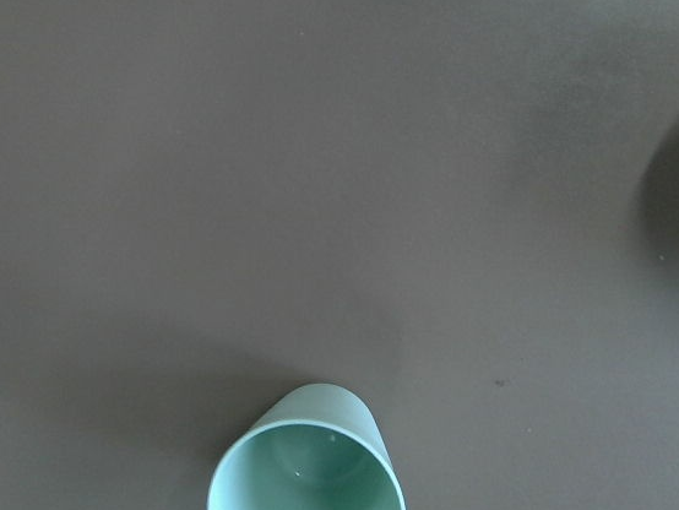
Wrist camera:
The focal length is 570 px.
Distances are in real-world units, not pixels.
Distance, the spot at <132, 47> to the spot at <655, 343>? 31.0 cm
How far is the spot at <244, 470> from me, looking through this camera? 26.1 cm
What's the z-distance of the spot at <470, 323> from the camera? 29.5 cm
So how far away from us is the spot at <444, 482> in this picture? 30.0 cm
